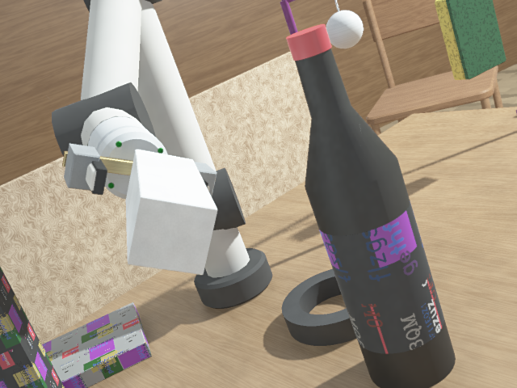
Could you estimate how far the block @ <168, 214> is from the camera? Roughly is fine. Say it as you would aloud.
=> fourteen inches
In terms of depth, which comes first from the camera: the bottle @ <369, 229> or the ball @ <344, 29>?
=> the bottle
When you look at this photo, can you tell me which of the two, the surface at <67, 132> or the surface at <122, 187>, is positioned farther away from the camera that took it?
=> the surface at <67, 132>
